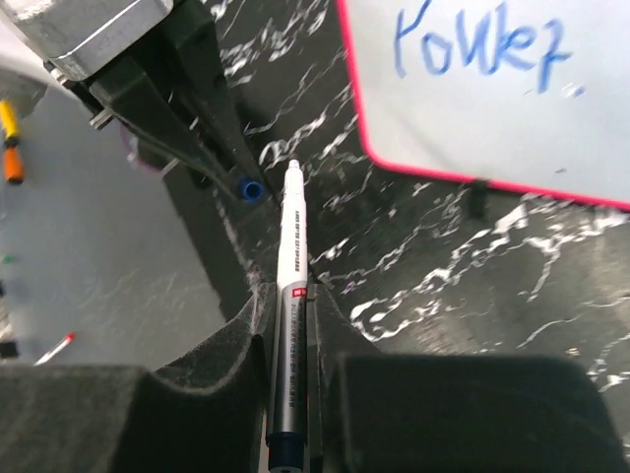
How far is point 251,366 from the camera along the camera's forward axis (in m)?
0.076

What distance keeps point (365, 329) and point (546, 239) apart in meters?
0.176

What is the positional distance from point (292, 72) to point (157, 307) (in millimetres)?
326

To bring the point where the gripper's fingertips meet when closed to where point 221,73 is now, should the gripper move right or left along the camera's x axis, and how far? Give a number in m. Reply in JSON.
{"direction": "left", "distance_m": 0.038}

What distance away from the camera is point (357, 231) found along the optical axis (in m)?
0.422

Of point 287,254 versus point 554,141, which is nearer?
point 287,254

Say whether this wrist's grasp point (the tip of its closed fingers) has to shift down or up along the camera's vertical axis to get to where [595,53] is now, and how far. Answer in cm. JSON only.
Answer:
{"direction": "up", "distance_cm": 12.4}

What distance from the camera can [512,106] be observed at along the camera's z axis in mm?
292

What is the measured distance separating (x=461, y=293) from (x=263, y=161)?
25.5 centimetres

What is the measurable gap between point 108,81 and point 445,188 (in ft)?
0.976

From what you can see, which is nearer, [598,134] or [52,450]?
[52,450]

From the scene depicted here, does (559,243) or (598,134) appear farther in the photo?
(559,243)

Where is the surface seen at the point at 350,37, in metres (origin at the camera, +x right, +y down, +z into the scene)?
(0.027, -0.147, 0.316)

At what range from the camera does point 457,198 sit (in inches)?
15.05

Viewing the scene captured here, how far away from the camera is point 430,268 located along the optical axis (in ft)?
1.268

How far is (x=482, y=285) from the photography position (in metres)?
0.365

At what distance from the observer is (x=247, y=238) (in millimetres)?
481

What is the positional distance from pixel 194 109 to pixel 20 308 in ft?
2.049

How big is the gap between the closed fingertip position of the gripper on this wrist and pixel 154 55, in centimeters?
12.9

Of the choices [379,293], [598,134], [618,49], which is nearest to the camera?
[618,49]

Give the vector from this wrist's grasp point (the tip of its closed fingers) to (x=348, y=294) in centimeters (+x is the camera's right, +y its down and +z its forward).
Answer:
(4.1, 3.7, 27.0)

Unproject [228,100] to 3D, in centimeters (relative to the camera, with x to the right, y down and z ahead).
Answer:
(-4.5, -7.2, 22.6)

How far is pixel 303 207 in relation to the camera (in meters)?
0.169

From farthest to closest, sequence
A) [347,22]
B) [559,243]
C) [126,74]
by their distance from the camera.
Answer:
1. [559,243]
2. [347,22]
3. [126,74]

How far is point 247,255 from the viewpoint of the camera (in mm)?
478

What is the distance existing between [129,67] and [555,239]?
32.8 centimetres

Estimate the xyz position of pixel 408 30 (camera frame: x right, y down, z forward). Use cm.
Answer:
(6.3, -14.0, 29.0)
